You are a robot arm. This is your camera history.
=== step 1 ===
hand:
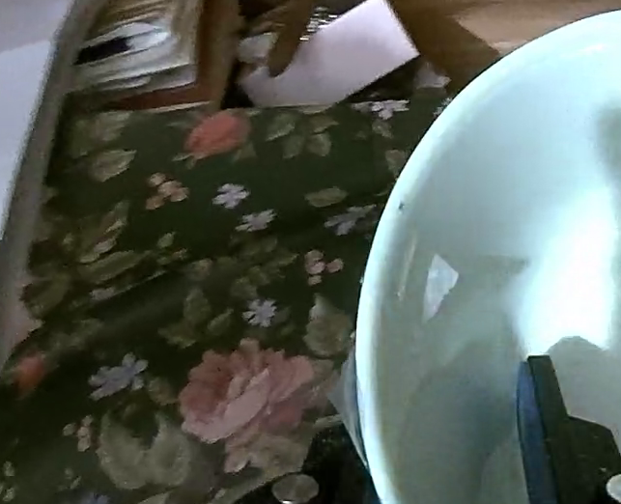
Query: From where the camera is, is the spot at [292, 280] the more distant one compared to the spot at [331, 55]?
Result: Yes.
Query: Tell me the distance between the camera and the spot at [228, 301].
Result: Around 10.8 in.
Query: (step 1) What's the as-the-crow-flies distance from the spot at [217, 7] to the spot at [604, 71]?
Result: Around 7.2 in.
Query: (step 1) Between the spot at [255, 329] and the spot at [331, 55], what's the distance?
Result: Around 4.8 in.
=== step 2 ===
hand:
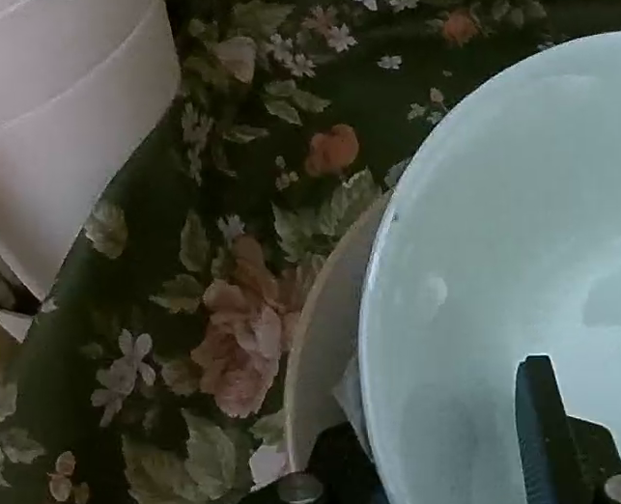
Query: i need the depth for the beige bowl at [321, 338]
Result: Around 5.3 in.
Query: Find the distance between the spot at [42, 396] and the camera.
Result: Around 5.0 in.
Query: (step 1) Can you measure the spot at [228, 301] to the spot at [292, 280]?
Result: Around 1.2 in.
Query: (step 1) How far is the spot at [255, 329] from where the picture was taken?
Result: Around 10.4 in.
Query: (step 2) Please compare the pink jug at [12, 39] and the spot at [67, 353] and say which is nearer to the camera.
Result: The pink jug at [12, 39].
